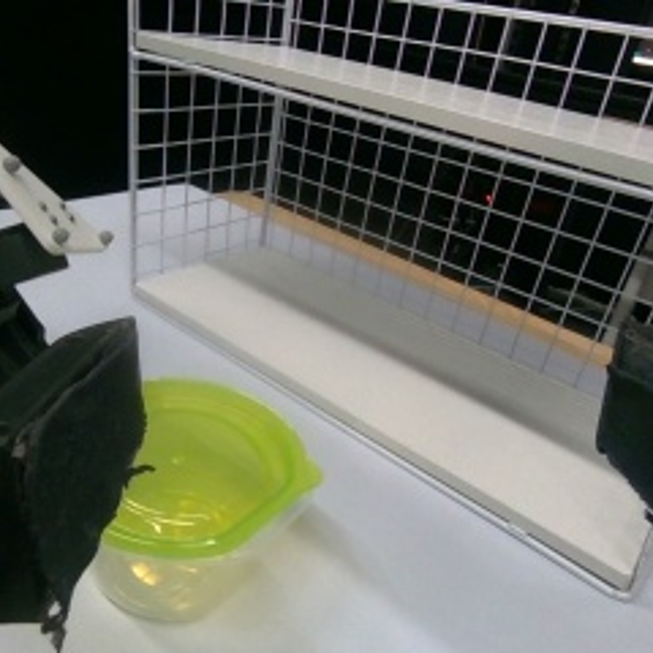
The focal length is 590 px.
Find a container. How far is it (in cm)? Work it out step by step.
Pixel: (221, 491)
Opposite edges: (179, 618), (243, 395)
Size in pixels = √((243 - 179)² + (618 - 395)²) = 232 px
Real size ≈ 9.8 cm
Depth = focal length × real size / size in pixels = 590 × 9.8 / 232 = 24.9 cm
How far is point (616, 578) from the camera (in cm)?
28.8
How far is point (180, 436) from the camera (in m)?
0.263
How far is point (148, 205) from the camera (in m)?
0.688
